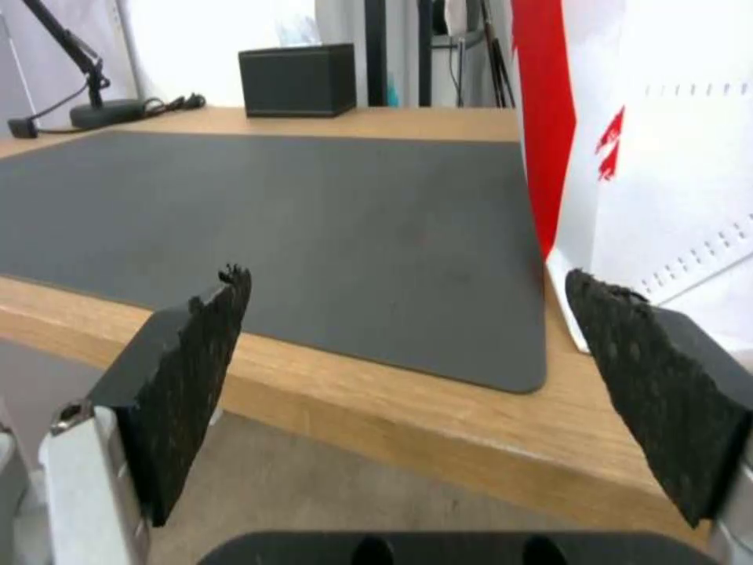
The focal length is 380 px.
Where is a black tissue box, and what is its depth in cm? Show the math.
Location: (289, 81)
Opposite edges: (243, 86), (354, 78)
Span in the image = √((354 - 243)² + (86 - 78)²) = 111 px
True span ≈ 22.9 cm
Distance from the camera = focal length × true span / span in the image = 380 × 22.9 / 111 = 78.4 cm
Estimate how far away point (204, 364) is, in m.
0.10
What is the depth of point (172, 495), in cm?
8.2
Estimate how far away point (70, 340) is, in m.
0.24
